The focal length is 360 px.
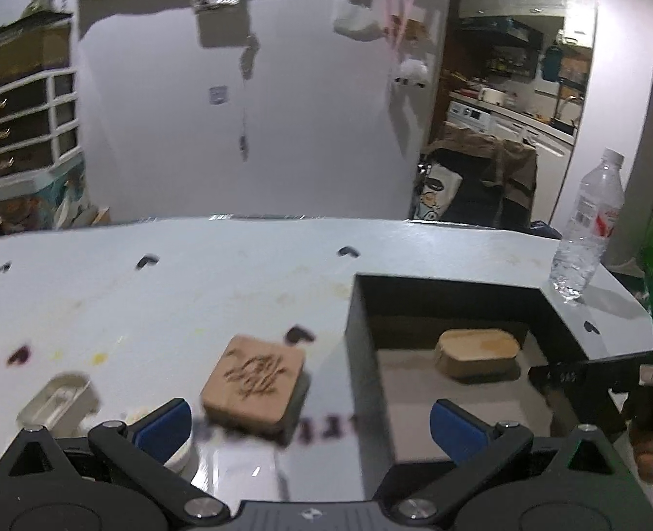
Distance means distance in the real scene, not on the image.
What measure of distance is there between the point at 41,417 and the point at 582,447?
261 mm

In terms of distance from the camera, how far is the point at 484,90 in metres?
2.268

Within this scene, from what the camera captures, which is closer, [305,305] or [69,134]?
[305,305]

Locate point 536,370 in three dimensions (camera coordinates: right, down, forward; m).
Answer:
(0.194, 0.089, 0.282)

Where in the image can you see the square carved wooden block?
(254, 384)

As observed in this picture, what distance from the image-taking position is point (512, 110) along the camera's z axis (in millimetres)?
2231

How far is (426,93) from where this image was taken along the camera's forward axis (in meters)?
1.011

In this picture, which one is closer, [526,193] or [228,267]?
[228,267]

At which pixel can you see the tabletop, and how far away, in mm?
(165, 292), 354 mm

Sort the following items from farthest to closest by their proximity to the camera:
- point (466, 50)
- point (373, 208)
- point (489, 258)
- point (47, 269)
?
1. point (466, 50)
2. point (373, 208)
3. point (489, 258)
4. point (47, 269)

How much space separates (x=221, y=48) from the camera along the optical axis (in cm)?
87.5

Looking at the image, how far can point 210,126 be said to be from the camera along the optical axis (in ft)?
3.276

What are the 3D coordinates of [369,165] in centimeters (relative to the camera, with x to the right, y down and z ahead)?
(13.8, -32.3, 113.6)

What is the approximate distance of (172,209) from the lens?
3.641ft

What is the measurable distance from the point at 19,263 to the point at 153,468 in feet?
1.648

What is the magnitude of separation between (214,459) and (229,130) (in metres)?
0.994

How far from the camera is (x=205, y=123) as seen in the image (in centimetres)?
99.2

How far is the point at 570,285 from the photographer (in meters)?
0.428

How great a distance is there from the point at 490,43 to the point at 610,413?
339.6cm
